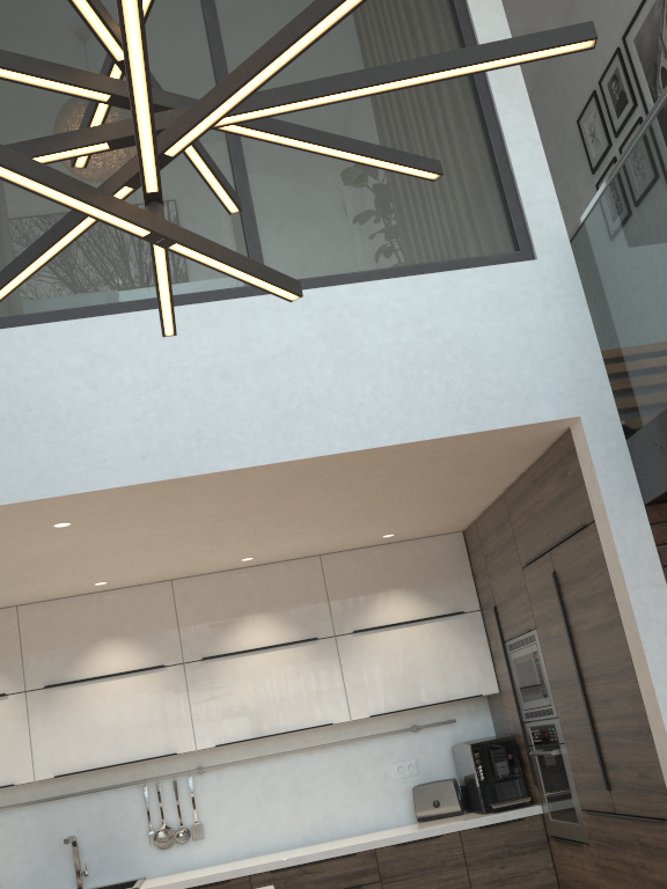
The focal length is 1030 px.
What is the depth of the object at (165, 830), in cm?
572.0
